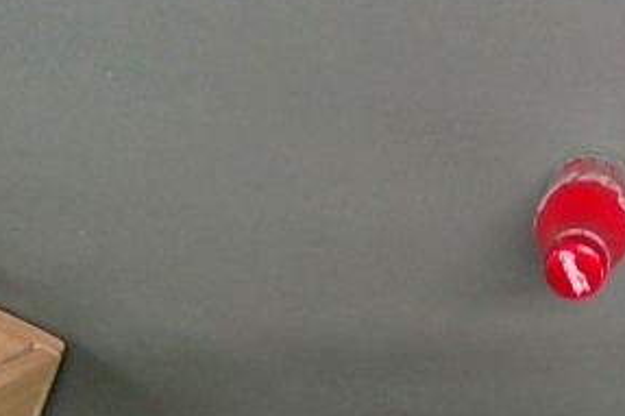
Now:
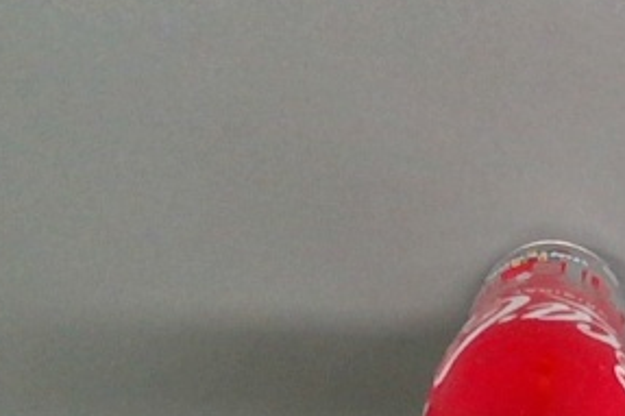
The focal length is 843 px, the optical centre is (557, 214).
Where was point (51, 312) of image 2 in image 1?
[306, 222]
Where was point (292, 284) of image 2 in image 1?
[442, 197]
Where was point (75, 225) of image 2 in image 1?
[318, 172]
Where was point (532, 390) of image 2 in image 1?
[580, 216]
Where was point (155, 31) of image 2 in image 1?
[359, 61]
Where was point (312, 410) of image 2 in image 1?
[456, 269]
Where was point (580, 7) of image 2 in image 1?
[594, 32]
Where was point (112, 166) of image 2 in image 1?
[338, 137]
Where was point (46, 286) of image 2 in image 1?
[304, 207]
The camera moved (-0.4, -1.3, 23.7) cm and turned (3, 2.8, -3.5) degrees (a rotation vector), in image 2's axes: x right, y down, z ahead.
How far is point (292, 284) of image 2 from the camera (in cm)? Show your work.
Same point in image 1: (442, 197)
Lens distortion: small
Without the rotation = (442, 197) rotated by (-3, -2.8, 3.5) degrees = (400, 233)
Parallax in x = 400 − 292 = 108 px
Pixels from centre = 400 − 557 = -157 px
Depth = (focal length × move right − pixels from centre × move ahead) / parallax = (843 × (-0.4) − (-157) × 23.7) / 108 = (-337.2 − (-3720.9)) / 108 = 3383.7 / 108 = 31.3 cm
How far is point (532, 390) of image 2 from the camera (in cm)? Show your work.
Same point in image 1: (580, 216)
Lens distortion: small
Without the rotation = (580, 216) rotated by (-3, -2.8, 3.5) degrees = (537, 260)
Parallax in y = 260 − 390 = -130 px
Pixels from centre = 260 − 214 = 46 px
Depth = (focal length × move down − pixels from centre × move ahead) / parallax = (843 × (-1.3) − 46 × 23.7) / (-130) = (-1095.9 − 1090.2) / (-130) = -2186.1 / (-130) = 16.8 cm
